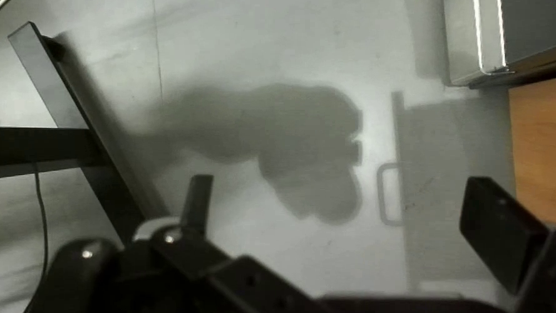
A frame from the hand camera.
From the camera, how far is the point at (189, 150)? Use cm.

Roughly 101.4 centimetres.

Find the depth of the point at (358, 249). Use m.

Estimated at 0.987 metres.

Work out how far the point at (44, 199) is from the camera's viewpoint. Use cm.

Roughly 107.6 centimetres.

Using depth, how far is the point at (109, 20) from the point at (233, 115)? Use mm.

roughly 364 millimetres

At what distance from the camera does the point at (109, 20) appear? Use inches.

Its depth is about 40.4 inches.

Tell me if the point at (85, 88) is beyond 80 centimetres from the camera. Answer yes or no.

Yes.

